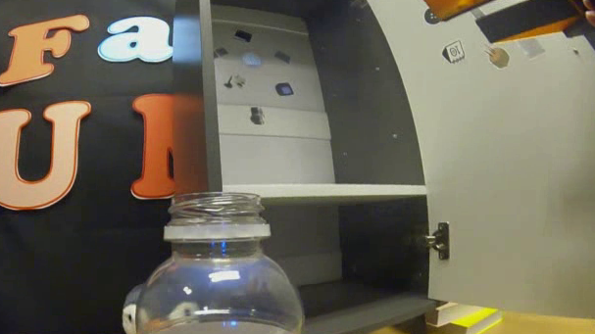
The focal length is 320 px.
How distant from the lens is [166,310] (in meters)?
0.085

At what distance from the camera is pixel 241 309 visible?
0.089 metres

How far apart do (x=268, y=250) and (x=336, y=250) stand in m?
0.165

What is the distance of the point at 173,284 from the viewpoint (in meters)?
0.091

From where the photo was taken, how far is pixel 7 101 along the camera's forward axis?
0.561 m

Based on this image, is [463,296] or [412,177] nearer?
[463,296]

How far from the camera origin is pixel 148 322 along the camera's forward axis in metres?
0.084

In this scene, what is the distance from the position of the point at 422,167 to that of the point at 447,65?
0.643ft

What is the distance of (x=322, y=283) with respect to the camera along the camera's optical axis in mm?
604

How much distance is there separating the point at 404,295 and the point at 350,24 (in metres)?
0.650

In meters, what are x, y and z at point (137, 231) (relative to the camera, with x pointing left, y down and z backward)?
(0.365, 0.164, -0.637)

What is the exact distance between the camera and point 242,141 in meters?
0.647

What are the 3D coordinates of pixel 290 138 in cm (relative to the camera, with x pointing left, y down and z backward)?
(1.4, -7.2, -70.1)

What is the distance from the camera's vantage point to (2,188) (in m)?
0.507

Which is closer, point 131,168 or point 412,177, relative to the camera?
point 412,177

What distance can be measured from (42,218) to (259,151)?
539mm

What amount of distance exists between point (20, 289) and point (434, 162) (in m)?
0.933

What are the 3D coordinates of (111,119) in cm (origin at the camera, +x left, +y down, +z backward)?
(44.6, -15.0, -67.1)

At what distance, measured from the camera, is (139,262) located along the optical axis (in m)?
0.623

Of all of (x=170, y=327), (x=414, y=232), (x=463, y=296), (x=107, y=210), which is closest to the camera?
(x=170, y=327)

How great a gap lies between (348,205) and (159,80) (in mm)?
602

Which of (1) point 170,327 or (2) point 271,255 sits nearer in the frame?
(1) point 170,327

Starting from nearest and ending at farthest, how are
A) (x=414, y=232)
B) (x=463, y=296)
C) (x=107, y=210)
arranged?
(x=463, y=296)
(x=414, y=232)
(x=107, y=210)
